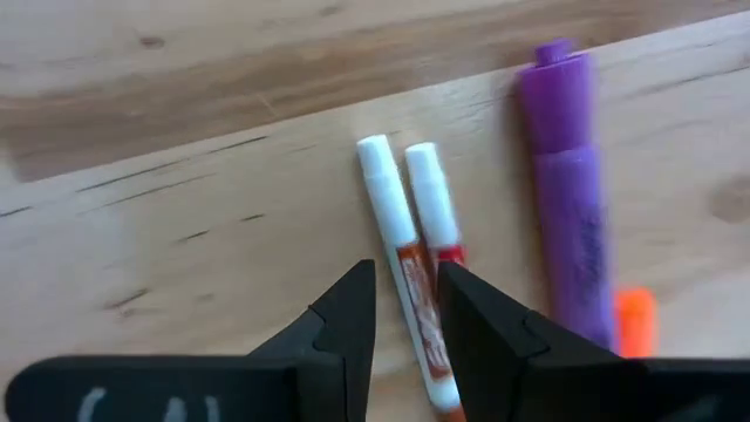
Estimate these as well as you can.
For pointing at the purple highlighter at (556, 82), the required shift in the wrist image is up.
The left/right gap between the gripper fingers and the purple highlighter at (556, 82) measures 1.5 inches to the right.
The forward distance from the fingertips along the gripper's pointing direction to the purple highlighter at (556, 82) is 0.5 inches.
